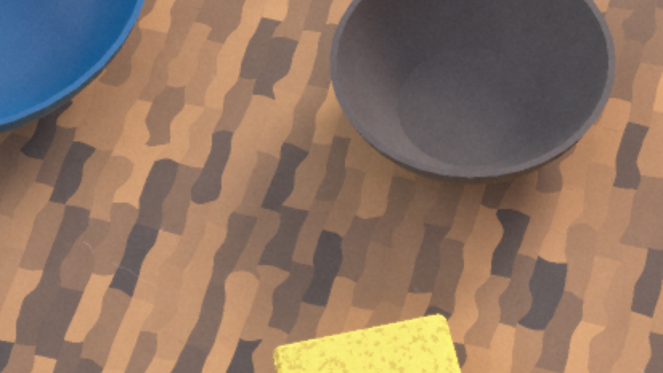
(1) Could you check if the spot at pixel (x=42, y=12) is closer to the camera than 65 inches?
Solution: yes
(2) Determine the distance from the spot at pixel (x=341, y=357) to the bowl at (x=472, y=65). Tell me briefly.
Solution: Looks like 6.7 inches.
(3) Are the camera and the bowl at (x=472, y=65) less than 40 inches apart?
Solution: yes
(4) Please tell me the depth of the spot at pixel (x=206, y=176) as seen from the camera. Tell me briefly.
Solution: 31.3 inches from the camera.
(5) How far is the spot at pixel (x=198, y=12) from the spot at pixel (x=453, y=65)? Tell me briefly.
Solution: Looks like 4.8 inches.
